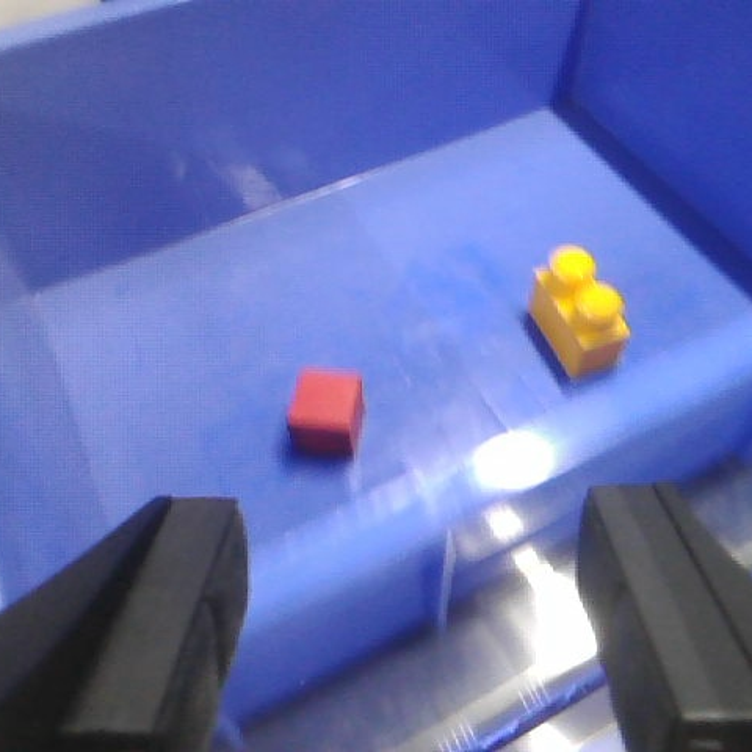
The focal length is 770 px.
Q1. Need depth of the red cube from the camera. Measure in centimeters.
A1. About 40.7 cm from the camera.

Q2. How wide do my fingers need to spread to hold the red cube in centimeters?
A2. 3.8 cm wide.

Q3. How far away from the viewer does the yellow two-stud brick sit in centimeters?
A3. Its depth is about 43.4 cm.

